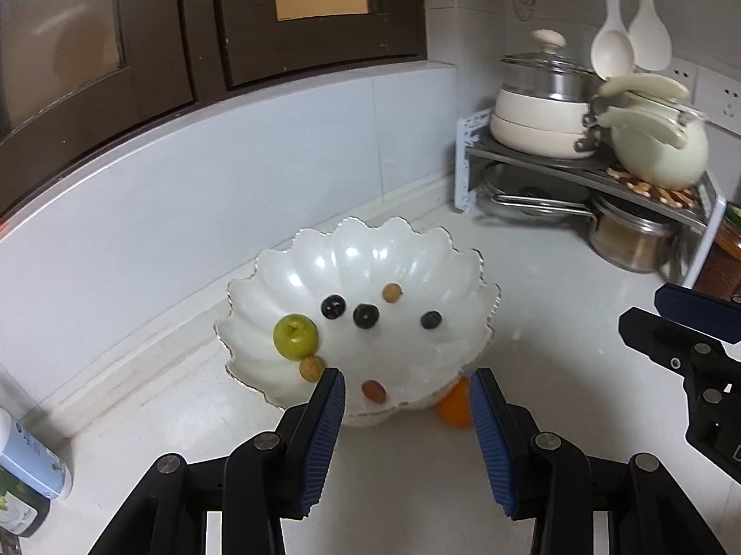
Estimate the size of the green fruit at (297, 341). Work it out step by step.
True size ~ 4.6 cm
Opposite edges: (285, 315), (305, 356)
Apparent size = sqrt((305 - 285)**2 + (356 - 315)**2) = 46 px
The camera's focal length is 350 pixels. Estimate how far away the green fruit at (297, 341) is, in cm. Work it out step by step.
Depth = focal length * true size / apparent size = 350 * 4.6 / 46 = 35.0 cm
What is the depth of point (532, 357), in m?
0.348
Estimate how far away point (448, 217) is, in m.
0.582
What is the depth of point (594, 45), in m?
0.352
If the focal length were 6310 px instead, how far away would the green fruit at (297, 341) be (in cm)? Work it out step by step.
Depth = focal length * true size / apparent size = 6310 * 4.6 / 46 = 631.0 cm
